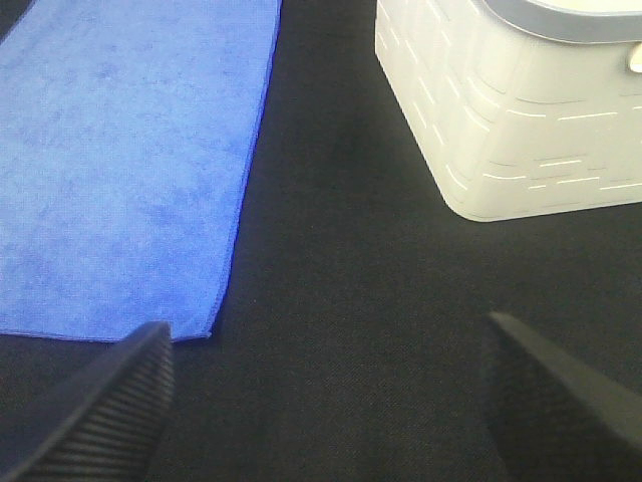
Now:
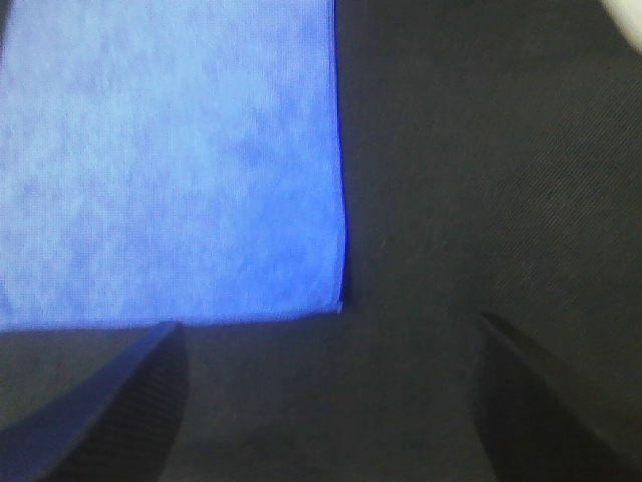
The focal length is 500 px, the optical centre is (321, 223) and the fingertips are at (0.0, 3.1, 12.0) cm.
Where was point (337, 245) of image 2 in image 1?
[216, 294]
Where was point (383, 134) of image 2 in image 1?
[273, 225]
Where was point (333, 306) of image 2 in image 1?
[203, 335]
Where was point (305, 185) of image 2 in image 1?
[201, 248]
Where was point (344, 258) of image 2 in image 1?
[220, 304]
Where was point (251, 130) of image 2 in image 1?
[168, 200]
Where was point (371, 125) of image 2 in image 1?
[265, 217]
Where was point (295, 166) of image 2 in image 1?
[198, 233]
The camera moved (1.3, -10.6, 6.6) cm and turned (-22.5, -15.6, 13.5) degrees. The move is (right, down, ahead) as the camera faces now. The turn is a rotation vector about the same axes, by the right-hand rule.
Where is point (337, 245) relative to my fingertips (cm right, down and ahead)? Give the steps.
In image 1: (216, 294)
Lens distortion: small
Without the rotation = (216, 294) rotated by (22.5, 15.6, -13.5) degrees = (349, 102)
Disparity in y = 102 - 245 = -143 px
Pixels from centre = 102 - 223 = -121 px
Depth = (focal length * move down - pixels from centre * move ahead) / disparity = (500 * (-10.6) - (-121) * 6.6) / (-143) = (-5300 - (-798.6)) / (-143) = -4501.4 / (-143) = 31.5 cm
Right of the camera = (x - centre x) * depth / focal length = (337 - 321) * 31.5 / 500 = 1.0 cm
Down from the camera = (y - centre y) * depth / focal length = (245 - 223) * 31.5 / 500 = 1.4 cm
From the fingertips = (right, down, depth) - fingertips = (1.0, 1.4, 31.5) - (0.0, 3.1, 12.0) = (1.0, -1.7, 19.5) cm
If I closed now, would that point be between the fingertips? no
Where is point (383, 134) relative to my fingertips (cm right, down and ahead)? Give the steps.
In image 1: (273, 225)
Lens distortion: small
Without the rotation = (273, 225) rotated by (22.5, 15.6, -13.5) degrees = (389, 13)
Disparity in y = 13 - 134 = -121 px
Pixels from centre = 13 - 223 = -210 px
Depth = (focal length * move down - pixels from centre * move ahead) / disparity = (500 * (-10.6) - (-210) * 6.6) / (-121) = (-5300 - (-1386)) / (-121) = -3914 / (-121) = 32.3 cm
Right of the camera = (x - centre x) * depth / focal length = (383 - 321) * 32.3 / 500 = 4.0 cm
Down from the camera = (y - centre y) * depth / focal length = (134 - 223) * 32.3 / 500 = -5.7 cm
From the fingertips = (right, down, depth) - fingertips = (4.0, -5.7, 32.3) - (0.0, 3.1, 12.0) = (4.0, -8.8, 20.3) cm
If I closed now, would that point be between the fingertips? no
